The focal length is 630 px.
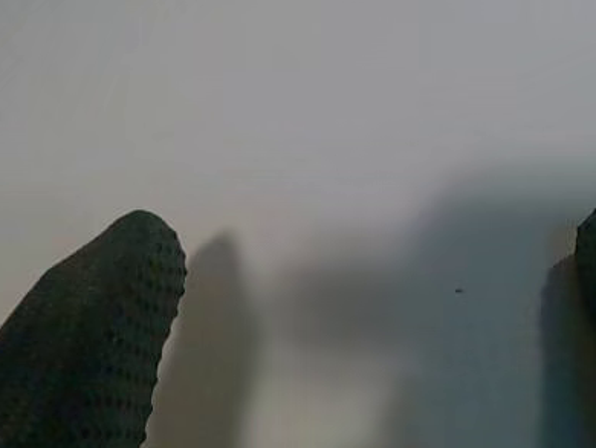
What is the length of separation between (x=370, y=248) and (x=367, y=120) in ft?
0.104

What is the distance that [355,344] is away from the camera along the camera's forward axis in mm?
112

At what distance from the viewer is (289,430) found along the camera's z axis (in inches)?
4.28

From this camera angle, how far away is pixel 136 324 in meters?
0.079

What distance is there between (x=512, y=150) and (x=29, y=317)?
0.300 ft

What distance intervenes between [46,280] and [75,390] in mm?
19

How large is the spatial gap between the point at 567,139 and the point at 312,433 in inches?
2.87

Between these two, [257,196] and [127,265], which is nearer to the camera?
[127,265]

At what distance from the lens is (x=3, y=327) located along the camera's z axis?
72mm

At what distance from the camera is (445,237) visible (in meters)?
0.117

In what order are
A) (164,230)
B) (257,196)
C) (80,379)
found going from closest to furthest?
(80,379)
(164,230)
(257,196)

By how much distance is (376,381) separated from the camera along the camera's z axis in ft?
0.355

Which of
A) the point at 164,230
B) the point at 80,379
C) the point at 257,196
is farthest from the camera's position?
the point at 257,196

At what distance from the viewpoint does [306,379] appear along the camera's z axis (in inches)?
4.41

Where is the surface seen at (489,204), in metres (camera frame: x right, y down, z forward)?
(0.037, -0.004, 0.117)

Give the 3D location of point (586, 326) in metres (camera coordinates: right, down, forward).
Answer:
(0.048, 0.017, 0.101)

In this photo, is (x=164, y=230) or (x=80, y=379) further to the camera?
(x=164, y=230)

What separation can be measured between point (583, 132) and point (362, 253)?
0.161ft

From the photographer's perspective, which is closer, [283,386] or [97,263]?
[97,263]

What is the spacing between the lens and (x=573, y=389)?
0.320 ft

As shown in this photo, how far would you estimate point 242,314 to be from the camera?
4.79 inches

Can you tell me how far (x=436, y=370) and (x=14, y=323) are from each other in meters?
0.067

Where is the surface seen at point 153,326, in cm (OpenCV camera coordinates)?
(-2.0, 1.4, 8.7)
